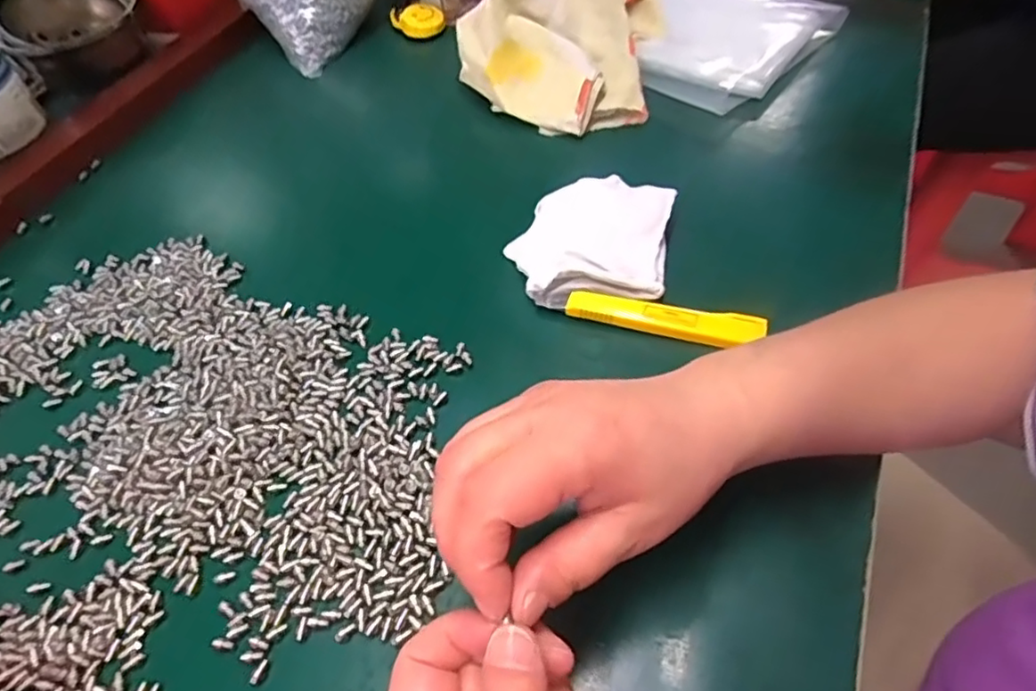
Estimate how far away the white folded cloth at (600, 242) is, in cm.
40.6
